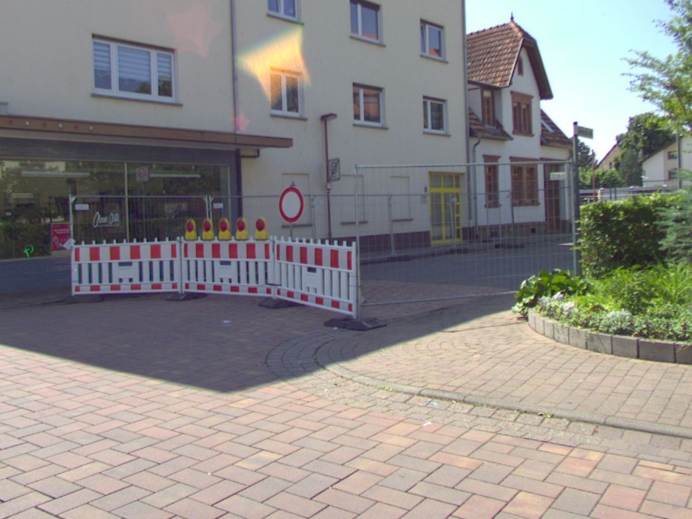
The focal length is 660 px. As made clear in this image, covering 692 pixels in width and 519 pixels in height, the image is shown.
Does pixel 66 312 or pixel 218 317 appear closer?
pixel 218 317

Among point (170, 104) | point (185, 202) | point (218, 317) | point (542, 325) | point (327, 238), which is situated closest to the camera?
point (542, 325)

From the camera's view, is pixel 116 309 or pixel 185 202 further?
pixel 185 202

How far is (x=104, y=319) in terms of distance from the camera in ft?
31.0

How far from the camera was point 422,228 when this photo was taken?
24.8 meters

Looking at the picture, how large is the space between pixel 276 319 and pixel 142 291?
348 centimetres

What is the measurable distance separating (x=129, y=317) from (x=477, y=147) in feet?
68.2

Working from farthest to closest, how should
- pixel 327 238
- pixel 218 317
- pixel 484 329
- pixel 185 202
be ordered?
1. pixel 327 238
2. pixel 185 202
3. pixel 218 317
4. pixel 484 329

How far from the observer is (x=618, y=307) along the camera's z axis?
7470mm

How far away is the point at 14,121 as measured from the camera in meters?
11.5

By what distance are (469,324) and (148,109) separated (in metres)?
10.4

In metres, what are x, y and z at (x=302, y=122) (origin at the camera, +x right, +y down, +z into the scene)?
(-1.31, -4.04, 19.76)

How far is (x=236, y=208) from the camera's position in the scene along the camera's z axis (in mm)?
17627

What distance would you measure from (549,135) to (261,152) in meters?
20.0

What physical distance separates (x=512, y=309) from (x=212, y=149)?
997cm

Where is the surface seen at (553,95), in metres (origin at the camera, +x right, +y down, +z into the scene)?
(10.03, -7.77, 32.59)

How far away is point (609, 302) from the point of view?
7.90m

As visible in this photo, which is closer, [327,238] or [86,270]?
[86,270]

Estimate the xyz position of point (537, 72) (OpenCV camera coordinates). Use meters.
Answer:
(9.13, -8.73, 31.96)

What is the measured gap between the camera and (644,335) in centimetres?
631

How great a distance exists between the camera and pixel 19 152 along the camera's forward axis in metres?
13.1

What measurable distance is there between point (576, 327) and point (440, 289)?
20.2 feet

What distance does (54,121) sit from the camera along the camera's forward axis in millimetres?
12101
